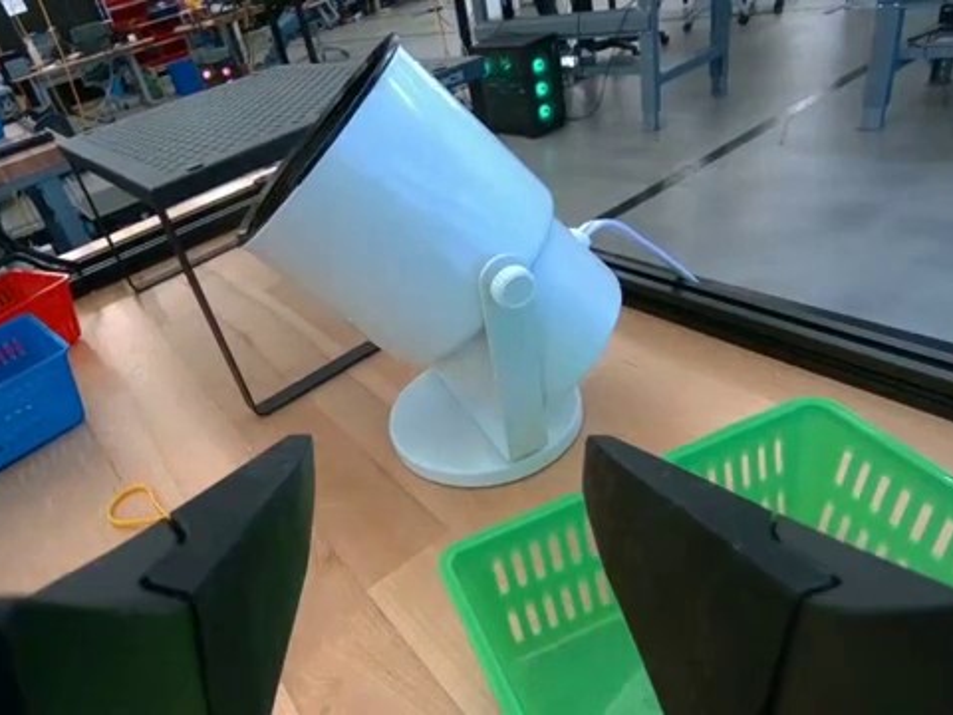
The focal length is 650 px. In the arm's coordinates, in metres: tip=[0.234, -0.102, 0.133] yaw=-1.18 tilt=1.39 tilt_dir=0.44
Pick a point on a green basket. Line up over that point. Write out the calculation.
Green basket: pixel (803, 457)
Where the gripper would land: below the picture
Error right in the picture: about 0.114 m
Error up in the picture: about 0.098 m
Picture right, in the arm's axes = (cos(yaw), sin(yaw)) = (cos(-1.18), sin(-1.18)) = (0.381, -0.925)
Picture up, in the arm's axes = (-sin(yaw), cos(yaw)) = (0.925, 0.381)
Move = error right * picture right + error up * picture up = 0.114 * (0.381, -0.925) + 0.098 * (0.925, 0.381) = (0.134, -0.068) m
Goal = tip + move = (0.234, -0.102) + (0.134, -0.068) = (0.368, -0.170) m
Length of the move = sqrt(0.134^2 + (-0.068)^2) = 0.150 m
Lined up to begin with (within 0.02 m)? 0.150 >= 0.02, so no
